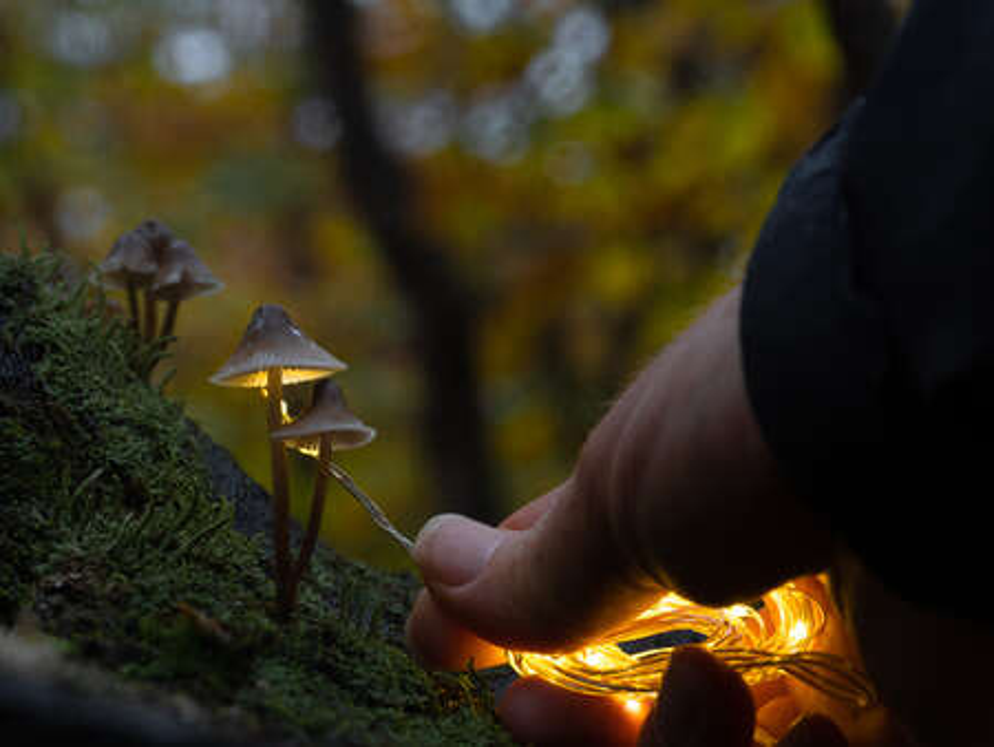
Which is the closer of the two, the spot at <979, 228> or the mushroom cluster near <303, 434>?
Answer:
the spot at <979, 228>
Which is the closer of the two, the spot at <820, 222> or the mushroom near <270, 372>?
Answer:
the spot at <820, 222>
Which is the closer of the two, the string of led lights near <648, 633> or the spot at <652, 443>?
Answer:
the spot at <652, 443>
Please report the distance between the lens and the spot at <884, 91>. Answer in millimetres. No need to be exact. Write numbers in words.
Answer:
two hundred thirty-seven millimetres
